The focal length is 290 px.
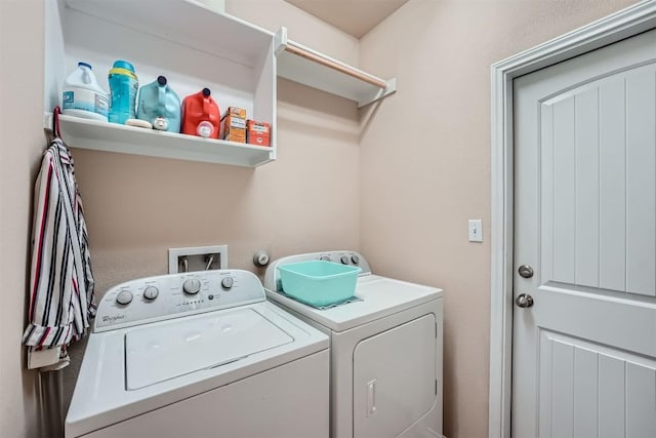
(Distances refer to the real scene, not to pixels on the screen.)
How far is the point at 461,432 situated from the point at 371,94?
2246mm

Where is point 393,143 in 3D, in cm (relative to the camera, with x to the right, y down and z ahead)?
(46, -53, 200)

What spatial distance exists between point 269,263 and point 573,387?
64.9 inches

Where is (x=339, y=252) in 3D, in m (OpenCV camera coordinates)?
(0.08, 0.23, 1.96)

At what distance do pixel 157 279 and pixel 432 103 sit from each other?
179 cm

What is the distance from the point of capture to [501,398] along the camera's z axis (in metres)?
1.45

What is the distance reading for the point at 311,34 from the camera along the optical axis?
2.00 meters

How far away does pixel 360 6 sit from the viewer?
194 cm

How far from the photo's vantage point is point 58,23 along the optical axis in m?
1.15

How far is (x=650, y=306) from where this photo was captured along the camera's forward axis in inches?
43.8

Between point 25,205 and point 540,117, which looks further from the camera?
point 540,117

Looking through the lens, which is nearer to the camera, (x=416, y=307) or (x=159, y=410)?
(x=159, y=410)

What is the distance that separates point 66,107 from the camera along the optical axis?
105 centimetres

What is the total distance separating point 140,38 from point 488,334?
2.33 metres

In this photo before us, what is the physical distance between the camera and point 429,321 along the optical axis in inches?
59.4

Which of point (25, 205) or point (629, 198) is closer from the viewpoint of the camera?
point (25, 205)

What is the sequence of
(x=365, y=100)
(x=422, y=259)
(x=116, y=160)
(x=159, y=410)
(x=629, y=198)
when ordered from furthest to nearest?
(x=365, y=100) > (x=422, y=259) > (x=116, y=160) > (x=629, y=198) > (x=159, y=410)

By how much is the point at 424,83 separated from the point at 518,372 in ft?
5.63

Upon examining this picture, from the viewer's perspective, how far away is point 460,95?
5.31 ft

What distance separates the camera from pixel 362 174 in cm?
227

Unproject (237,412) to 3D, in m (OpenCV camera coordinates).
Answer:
(-0.27, 0.59, 0.86)

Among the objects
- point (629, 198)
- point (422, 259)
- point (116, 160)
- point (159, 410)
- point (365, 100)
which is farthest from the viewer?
point (365, 100)

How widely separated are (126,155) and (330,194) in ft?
4.08
